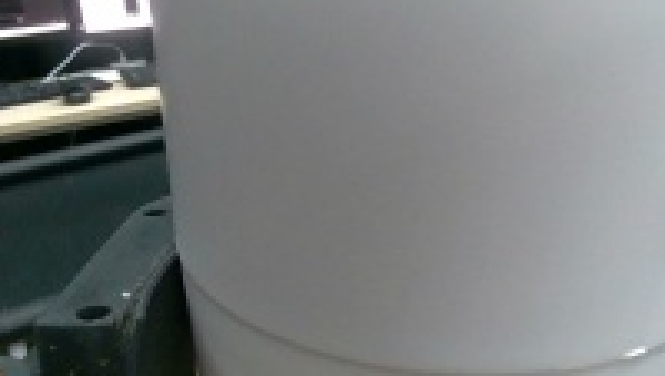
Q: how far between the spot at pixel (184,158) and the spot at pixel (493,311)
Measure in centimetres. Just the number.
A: 3.2
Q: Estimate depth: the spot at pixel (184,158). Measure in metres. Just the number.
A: 0.070
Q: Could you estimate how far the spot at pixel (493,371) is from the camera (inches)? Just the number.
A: 2.4
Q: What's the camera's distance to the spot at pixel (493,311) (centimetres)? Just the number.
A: 5.9
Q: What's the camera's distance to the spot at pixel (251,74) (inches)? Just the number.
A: 2.3
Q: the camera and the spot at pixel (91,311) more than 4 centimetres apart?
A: yes
